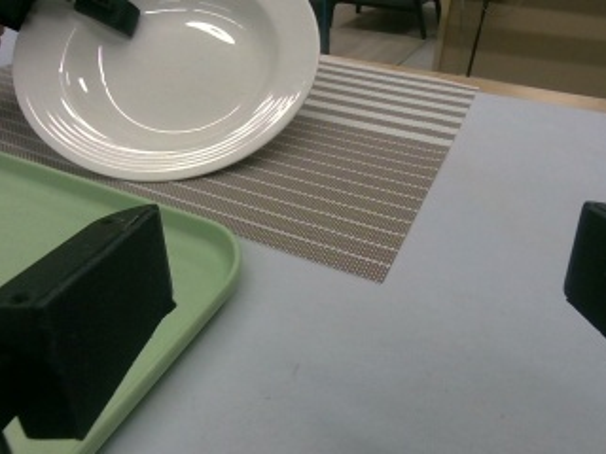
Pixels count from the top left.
<question>Along the viewing direction, how far away is the spot at pixel (360, 286)? I need it in millimeters. Use a full sentence.</question>
<answer>Relative to the camera, the spot at pixel (360, 286) sits at a depth of 196 millimetres.</answer>
<question>Along the viewing direction, how far away is the spot at pixel (260, 303)? I need it in millimeters. Use a full sentence.</question>
<answer>Relative to the camera, the spot at pixel (260, 303) sits at a depth of 191 millimetres.</answer>
<question>Along the viewing direction, how far away is the plate at (165, 86)? I need it in millimeters. Use a full sentence.</question>
<answer>Relative to the camera, the plate at (165, 86) sits at a depth of 308 millimetres.</answer>
<question>Along the viewing direction, how far away is the spot at pixel (178, 99)? I need it in millimeters. Use a full sentence.</question>
<answer>Relative to the camera, the spot at pixel (178, 99) sits at a depth of 304 millimetres.</answer>
<question>Along the viewing direction, how far away is the spot at pixel (84, 349)? I need it in millimeters. Use a full sentence.</question>
<answer>Relative to the camera, the spot at pixel (84, 349) sits at a depth of 68 millimetres.</answer>
<question>Along the viewing direction, how far away is the spot at pixel (459, 428)? I need it in millimeters. Use a full sentence.</question>
<answer>Relative to the camera, the spot at pixel (459, 428) sits at a depth of 140 millimetres.</answer>
